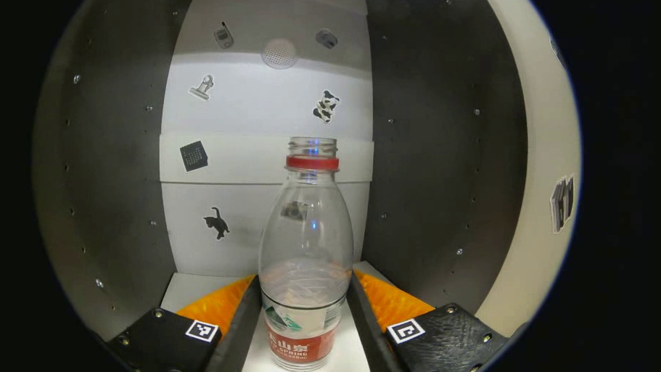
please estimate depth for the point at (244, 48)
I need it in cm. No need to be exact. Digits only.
27
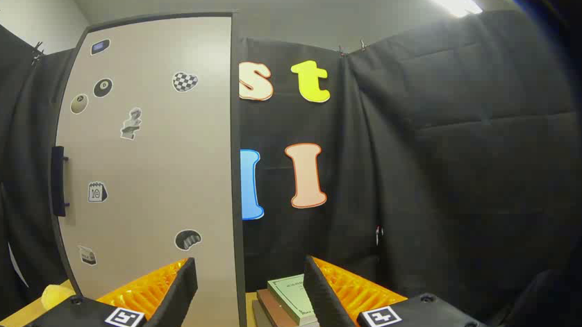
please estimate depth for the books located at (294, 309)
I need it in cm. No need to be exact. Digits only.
50
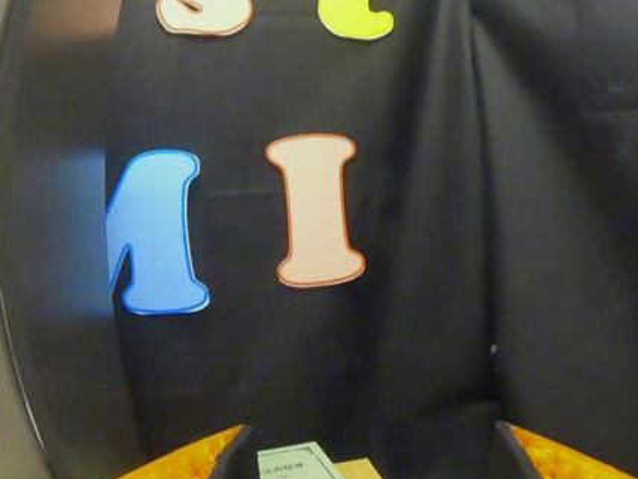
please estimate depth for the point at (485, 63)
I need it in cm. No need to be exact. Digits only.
90
